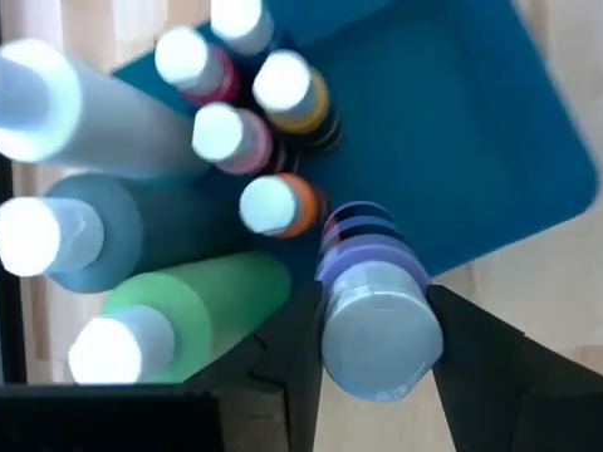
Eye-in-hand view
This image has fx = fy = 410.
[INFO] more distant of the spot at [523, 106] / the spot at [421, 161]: The spot at [421, 161].
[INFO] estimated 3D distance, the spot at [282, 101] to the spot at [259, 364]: 146 mm.
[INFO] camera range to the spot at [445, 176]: 269 mm.
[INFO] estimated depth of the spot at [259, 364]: 65 mm.
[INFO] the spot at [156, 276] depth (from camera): 165 mm.
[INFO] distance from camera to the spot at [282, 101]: 188 mm.
